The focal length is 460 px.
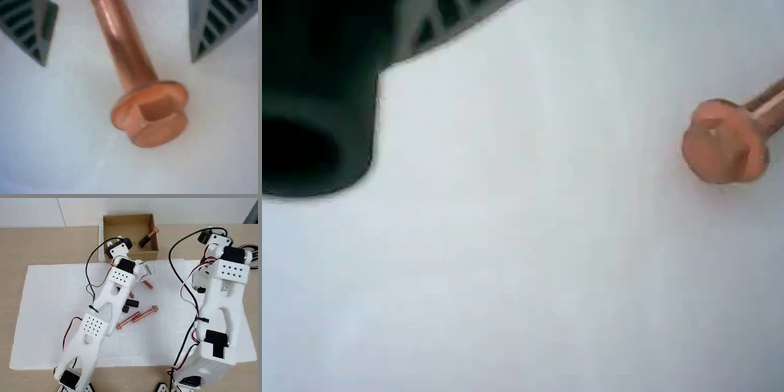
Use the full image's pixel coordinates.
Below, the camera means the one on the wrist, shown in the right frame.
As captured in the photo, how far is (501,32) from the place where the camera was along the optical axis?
20.4 cm

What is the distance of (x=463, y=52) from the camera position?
0.206 m

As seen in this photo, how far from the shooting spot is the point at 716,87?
8.35 inches

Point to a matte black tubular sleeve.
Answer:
(279, 123)

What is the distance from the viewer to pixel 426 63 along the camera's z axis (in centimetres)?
20.7
